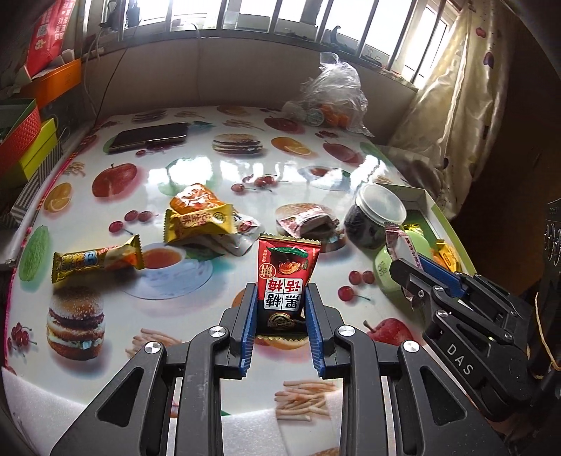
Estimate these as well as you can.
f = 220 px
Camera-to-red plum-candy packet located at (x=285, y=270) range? about 0.12 meters
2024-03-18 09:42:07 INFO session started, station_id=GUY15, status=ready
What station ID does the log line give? GUY15
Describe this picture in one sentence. A two-fingered gripper reaches over a table covered in food pictures, with wrapped snacks, a jar and other items on it, near a barred window.
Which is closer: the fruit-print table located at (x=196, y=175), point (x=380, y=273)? point (x=380, y=273)
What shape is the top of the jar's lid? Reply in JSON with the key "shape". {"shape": "round"}
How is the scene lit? Bright daylight comes in through the windows at the back and reflects off the glossy tabletop.
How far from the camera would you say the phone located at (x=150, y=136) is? about 0.33 meters
